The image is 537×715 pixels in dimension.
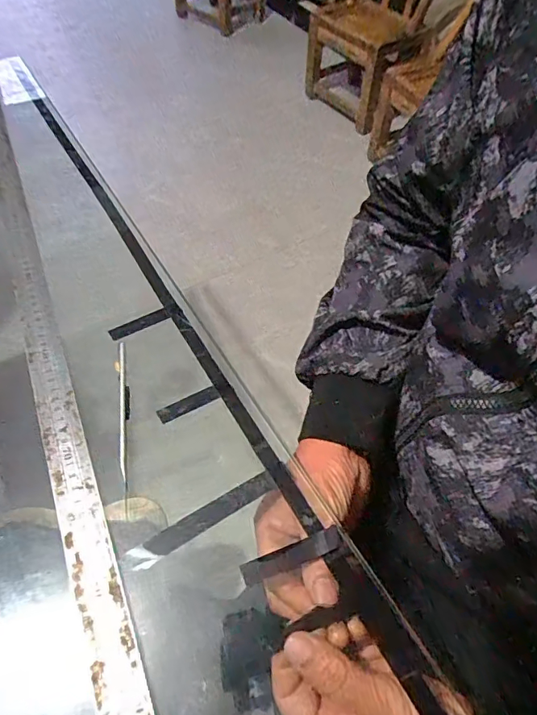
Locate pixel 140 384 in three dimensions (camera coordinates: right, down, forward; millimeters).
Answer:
(-324, 67, 1172)

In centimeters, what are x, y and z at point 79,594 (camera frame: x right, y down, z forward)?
(-11.8, 14.7, 28.7)

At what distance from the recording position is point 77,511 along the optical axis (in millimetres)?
318

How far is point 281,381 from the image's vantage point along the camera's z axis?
121.4 centimetres

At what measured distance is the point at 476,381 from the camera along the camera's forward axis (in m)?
0.300

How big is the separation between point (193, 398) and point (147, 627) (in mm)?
163

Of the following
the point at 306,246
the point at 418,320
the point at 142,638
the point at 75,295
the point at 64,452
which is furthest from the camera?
the point at 306,246

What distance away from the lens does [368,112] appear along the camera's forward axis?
1733 millimetres

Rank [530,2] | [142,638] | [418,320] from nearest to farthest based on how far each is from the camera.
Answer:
[530,2] < [142,638] < [418,320]

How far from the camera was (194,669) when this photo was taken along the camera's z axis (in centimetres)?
27.2

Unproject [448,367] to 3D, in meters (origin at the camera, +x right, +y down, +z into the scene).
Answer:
(0.123, 0.007, 0.316)

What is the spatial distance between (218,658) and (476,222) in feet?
0.975

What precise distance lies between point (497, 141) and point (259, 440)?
0.248m

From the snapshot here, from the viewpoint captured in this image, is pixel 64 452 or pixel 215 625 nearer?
pixel 215 625

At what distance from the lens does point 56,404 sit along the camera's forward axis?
0.365 m

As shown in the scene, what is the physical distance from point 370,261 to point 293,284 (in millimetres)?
1104

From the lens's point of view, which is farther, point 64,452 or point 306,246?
point 306,246

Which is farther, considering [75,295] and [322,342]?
[75,295]

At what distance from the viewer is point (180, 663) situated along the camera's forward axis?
0.272m

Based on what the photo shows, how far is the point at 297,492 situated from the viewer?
0.338m

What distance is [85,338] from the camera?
4.309 ft

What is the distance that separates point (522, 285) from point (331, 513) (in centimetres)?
19.4

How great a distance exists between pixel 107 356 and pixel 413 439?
3.608ft
